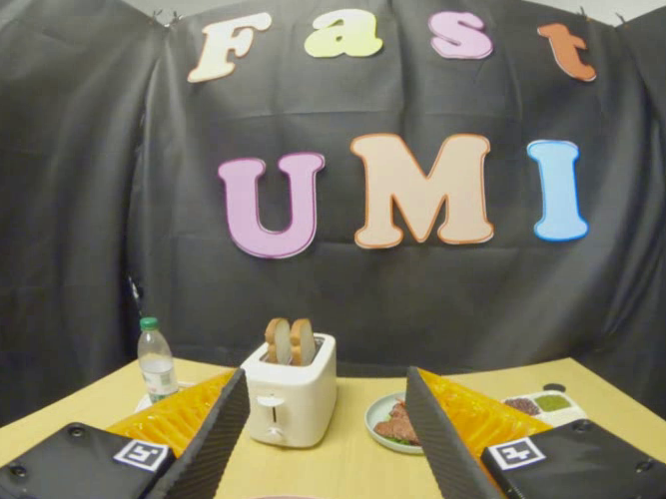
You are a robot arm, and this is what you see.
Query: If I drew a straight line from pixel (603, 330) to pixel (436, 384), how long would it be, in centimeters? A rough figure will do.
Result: ~89 cm
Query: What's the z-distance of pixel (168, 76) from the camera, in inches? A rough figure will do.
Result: ~31 in
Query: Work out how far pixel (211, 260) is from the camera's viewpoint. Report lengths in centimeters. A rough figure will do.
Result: ~83 cm
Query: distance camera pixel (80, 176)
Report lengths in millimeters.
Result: ~686 mm
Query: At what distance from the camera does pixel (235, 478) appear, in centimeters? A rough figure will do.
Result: ~35 cm
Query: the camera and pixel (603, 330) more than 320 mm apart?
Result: yes
